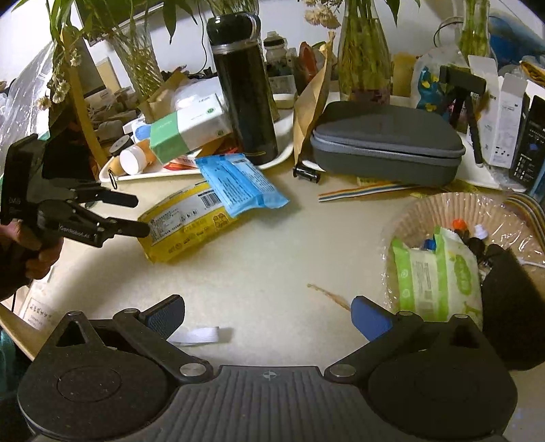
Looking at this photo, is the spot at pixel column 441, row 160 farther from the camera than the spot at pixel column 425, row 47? no
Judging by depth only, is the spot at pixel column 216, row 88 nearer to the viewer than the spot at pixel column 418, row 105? no
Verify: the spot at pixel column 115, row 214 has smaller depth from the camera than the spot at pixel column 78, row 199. no
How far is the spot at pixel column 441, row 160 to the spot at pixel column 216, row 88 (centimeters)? 42.3 centimetres
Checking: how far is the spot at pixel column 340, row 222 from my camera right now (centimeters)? 30.4 centimetres
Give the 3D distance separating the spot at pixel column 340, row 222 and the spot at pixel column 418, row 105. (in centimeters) 30.3 centimetres
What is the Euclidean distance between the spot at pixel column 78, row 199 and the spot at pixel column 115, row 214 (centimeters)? 15.6 centimetres
